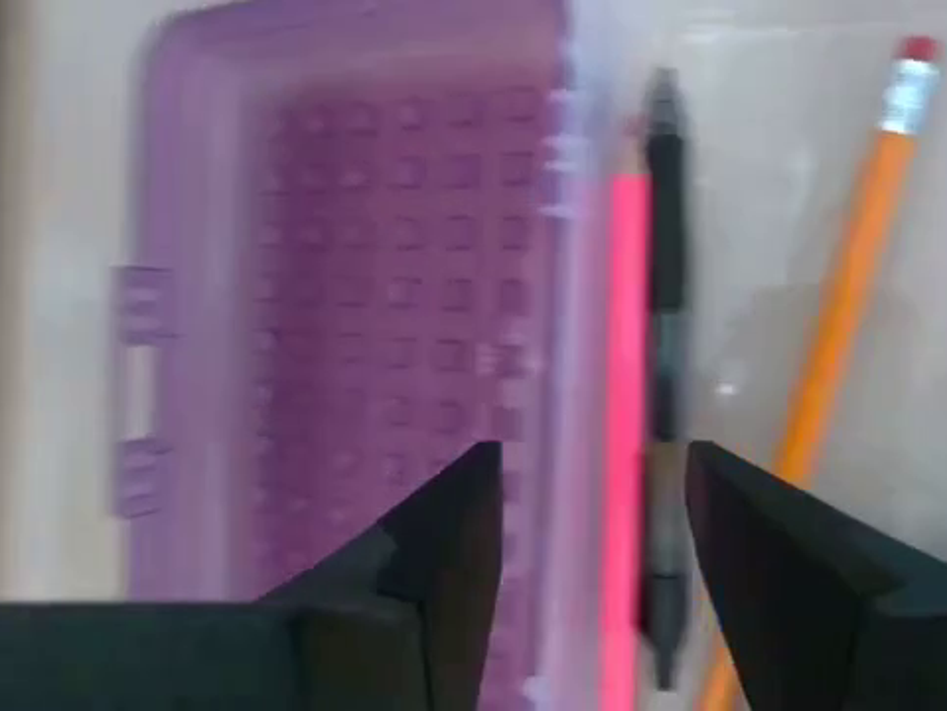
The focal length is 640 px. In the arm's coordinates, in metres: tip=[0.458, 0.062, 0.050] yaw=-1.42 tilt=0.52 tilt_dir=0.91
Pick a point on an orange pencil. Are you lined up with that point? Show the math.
Orange pencil: pixel (831, 338)
Spot straight below the gripper: (640, 453)
Error right in the image ≈ 0.039 m
Error up in the image ≈ 0.024 m
Image right, in the arm's axes = (cos(yaw), sin(yaw)) = (cos(-1.42), sin(-1.42)) = (0.150, -0.989)
Image up, in the arm's axes = (-sin(yaw), cos(yaw)) = (0.989, 0.150)
Move = error right × image right + error up × image up = 0.039 × (0.150, -0.989) + 0.024 × (0.989, 0.150) = (0.030, -0.035) m
Goal = tip + move = (0.458, 0.062) + (0.030, -0.035) = (0.488, 0.027) m
Length of the move = √(0.030² + (-0.035)²) = 0.046 m
Lined up (within 0.02 m)? 0.046 ≥ 0.02, so no
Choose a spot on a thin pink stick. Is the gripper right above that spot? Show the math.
Thin pink stick: pixel (624, 376)
Spot straight below the gripper: (640, 453)
Error right in the image ≈ -0.003 m
Error up in the image ≈ 0.017 m
Image right, in the arm's axes = (cos(yaw), sin(yaw)) = (cos(-1.42), sin(-1.42)) = (0.150, -0.989)
Image up, in the arm's axes = (-sin(yaw), cos(yaw)) = (0.989, 0.150)
Move = error right × image right + error up × image up = -0.003 × (0.150, -0.989) + 0.017 × (0.989, 0.150) = (0.016, 0.006) m
Goal = tip + move = (0.458, 0.062) + (0.016, 0.006) = (0.474, 0.068) m
Length of the move = √(0.016² + 0.006²) = 0.017 m
Lined up (within 0.02 m)? 0.017 < 0.02, so yes
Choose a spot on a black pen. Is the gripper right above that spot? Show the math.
Black pen: pixel (663, 338)
Spot straight below the gripper: (640, 453)
Error right in the image ≈ 0.005 m
Error up in the image ≈ 0.026 m
Image right, in the arm's axes = (cos(yaw), sin(yaw)) = (cos(-1.42), sin(-1.42)) = (0.150, -0.989)
Image up, in the arm's axes = (-sin(yaw), cos(yaw)) = (0.989, 0.150)
Move = error right × image right + error up × image up = 0.005 × (0.150, -0.989) + 0.026 × (0.989, 0.150) = (0.026, -0.001) m
Goal = tip + move = (0.458, 0.062) + (0.026, -0.001) = (0.484, 0.061) m
Length of the move = √(0.026² + (-0.001)²) = 0.026 m
Lined up (within 0.02 m)? 0.026 ≥ 0.02, so no
